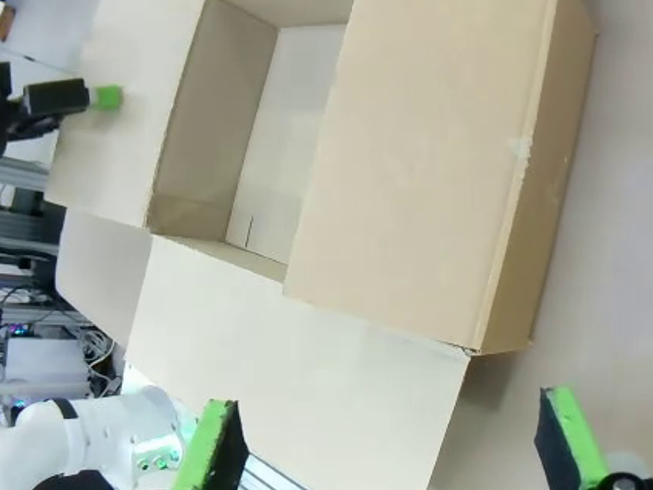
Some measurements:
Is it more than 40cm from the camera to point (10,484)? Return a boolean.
True
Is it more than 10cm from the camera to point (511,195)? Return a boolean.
True
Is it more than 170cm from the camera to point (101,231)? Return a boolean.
False
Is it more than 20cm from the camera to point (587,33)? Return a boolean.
True
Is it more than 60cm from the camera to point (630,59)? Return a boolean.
False
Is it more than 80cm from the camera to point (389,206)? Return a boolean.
False
